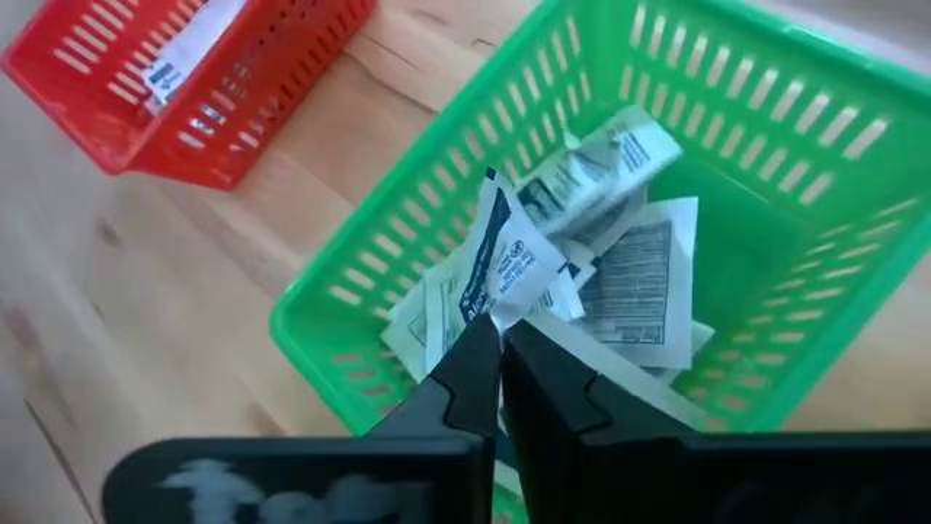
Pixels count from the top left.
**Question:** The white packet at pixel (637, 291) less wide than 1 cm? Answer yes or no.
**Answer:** no

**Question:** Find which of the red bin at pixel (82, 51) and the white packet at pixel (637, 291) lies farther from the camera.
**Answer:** the red bin

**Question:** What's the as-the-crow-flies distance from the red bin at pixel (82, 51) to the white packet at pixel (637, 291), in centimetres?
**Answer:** approximately 28 cm

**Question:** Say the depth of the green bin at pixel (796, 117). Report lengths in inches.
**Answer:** approximately 5 in

